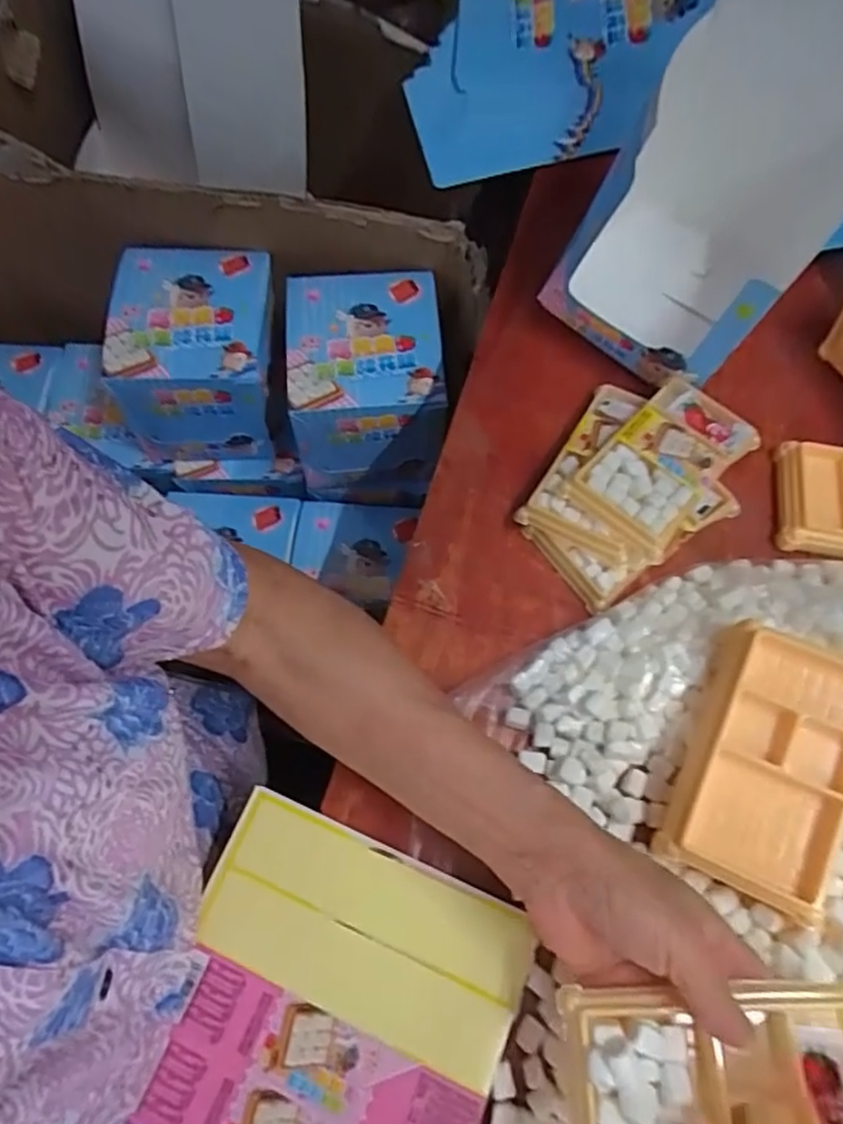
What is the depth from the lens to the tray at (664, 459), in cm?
45.4
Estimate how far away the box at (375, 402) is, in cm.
70.6
